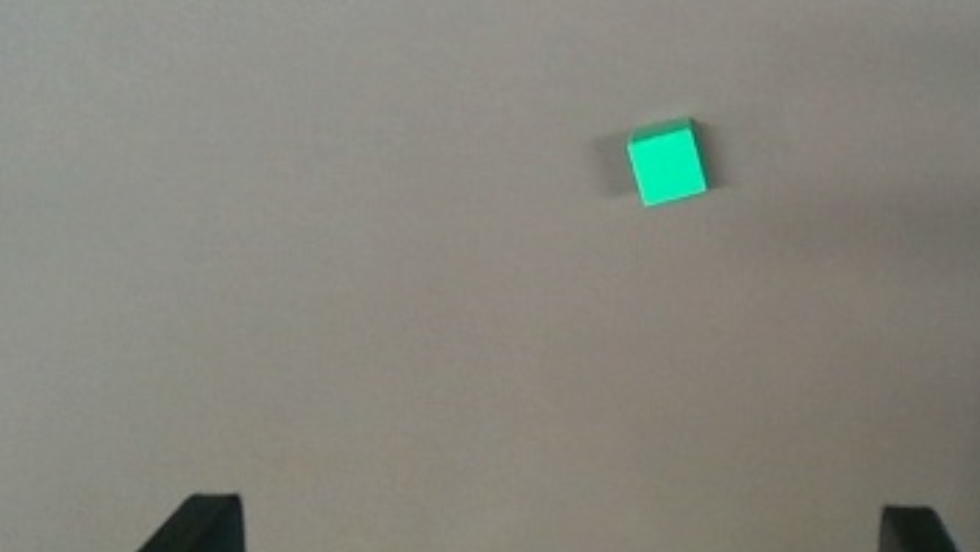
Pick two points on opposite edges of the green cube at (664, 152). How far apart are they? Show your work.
Real span: about 3.9 cm
Endpoints: (658, 127), (675, 197)
Span in the image = sqrt((675 - 658)^2 + (197 - 127)^2) = 72 px
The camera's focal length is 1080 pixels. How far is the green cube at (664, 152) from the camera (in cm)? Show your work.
Depth = focal length * real span / span in the image = 1080 * 3.9 / 72 = 58.5 cm
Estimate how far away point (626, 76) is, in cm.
59.3
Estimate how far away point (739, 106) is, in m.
0.595
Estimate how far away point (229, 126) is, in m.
0.610
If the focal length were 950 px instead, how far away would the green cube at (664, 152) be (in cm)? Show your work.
Depth = focal length * real span / span in the image = 950 * 3.9 / 72 = 51.5 cm
